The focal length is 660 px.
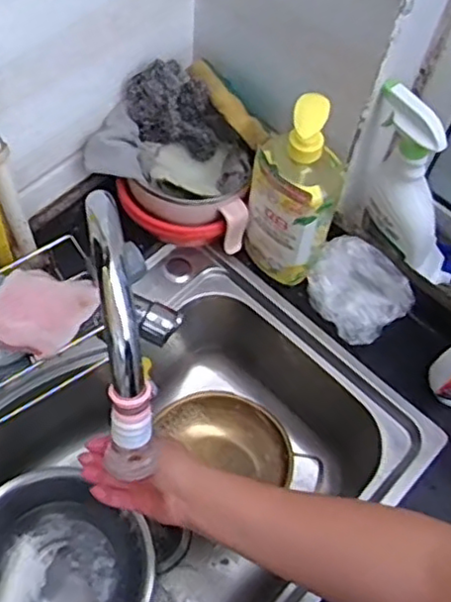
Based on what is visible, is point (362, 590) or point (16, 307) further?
point (16, 307)

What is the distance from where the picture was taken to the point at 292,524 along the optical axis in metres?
0.494

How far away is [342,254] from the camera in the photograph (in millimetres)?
811

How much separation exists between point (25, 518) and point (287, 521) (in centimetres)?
45.4

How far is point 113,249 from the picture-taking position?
18.38 inches

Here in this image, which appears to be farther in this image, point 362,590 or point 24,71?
point 24,71

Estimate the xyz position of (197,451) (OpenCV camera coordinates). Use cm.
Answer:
(-3.6, 19.1, 85.0)

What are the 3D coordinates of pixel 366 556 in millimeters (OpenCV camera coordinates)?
(96, 174, 458)

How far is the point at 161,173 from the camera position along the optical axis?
778 millimetres

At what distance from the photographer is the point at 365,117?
2.325ft

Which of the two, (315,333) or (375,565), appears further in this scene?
(315,333)

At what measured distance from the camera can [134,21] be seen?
719 mm

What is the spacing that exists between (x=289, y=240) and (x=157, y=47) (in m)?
0.278

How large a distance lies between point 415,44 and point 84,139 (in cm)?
38.7

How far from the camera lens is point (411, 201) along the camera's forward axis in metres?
0.754

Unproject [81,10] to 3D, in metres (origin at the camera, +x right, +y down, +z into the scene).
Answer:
(-0.143, -0.288, 0.648)

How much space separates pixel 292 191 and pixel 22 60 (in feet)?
0.974

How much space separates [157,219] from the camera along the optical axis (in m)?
0.797

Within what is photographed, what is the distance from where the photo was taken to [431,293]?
790mm

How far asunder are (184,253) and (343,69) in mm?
302

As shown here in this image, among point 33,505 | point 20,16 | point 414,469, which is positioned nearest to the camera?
point 20,16

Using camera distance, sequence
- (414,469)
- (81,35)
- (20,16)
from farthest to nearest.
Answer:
(414,469) → (81,35) → (20,16)

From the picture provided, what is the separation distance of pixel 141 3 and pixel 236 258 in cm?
32.5
